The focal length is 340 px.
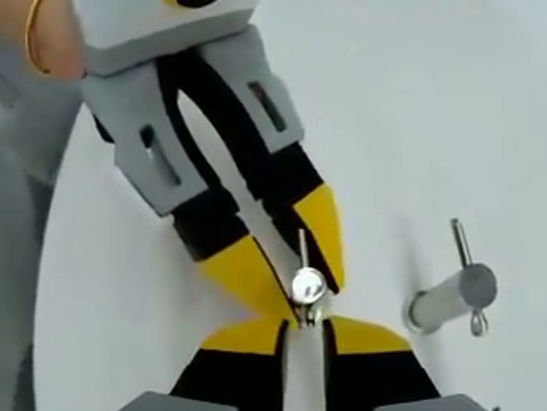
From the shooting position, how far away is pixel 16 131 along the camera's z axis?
214 mm

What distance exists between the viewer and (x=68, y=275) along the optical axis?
0.623ft

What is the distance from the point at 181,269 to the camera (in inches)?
7.53

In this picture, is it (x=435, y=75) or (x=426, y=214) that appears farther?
(x=435, y=75)

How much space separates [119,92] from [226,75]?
47 mm

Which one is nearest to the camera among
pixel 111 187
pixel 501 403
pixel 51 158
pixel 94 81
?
pixel 94 81

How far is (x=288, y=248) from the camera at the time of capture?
0.19 metres

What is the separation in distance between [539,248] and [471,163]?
0.08 meters

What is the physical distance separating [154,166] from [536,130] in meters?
0.30

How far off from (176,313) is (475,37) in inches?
15.19

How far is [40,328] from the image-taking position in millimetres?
172

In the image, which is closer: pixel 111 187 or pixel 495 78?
pixel 111 187

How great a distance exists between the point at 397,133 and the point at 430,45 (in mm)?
134

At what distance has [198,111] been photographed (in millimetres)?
248

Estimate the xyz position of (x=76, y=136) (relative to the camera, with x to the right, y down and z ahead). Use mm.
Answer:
(-168, -54, 245)

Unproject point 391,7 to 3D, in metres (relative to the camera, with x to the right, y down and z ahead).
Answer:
(0.132, -0.223, 0.314)

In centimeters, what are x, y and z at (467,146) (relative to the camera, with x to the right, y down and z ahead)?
(14.6, -4.2, 22.0)

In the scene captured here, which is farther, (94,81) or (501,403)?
(501,403)

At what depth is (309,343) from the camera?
0.17 m

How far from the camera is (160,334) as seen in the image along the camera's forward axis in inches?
6.82

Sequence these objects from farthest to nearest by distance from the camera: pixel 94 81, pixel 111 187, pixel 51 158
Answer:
pixel 51 158
pixel 111 187
pixel 94 81

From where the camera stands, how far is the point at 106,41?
0.307 ft

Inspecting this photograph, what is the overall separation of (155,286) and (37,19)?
16.1cm
